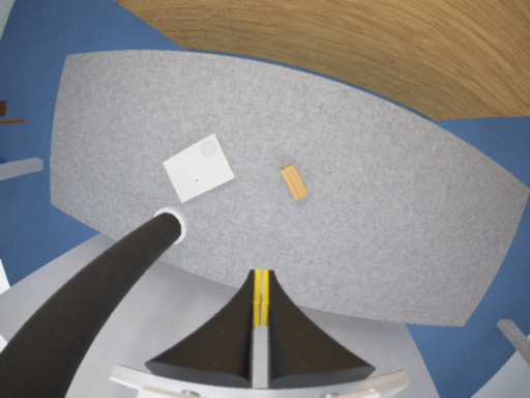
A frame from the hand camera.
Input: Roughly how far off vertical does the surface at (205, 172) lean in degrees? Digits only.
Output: 90
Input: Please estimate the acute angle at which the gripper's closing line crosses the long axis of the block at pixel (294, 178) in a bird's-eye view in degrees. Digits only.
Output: 60
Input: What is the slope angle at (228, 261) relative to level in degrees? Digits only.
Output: 0
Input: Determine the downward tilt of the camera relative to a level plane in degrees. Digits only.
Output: 74
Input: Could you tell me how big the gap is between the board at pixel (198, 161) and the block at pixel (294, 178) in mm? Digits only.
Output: 92
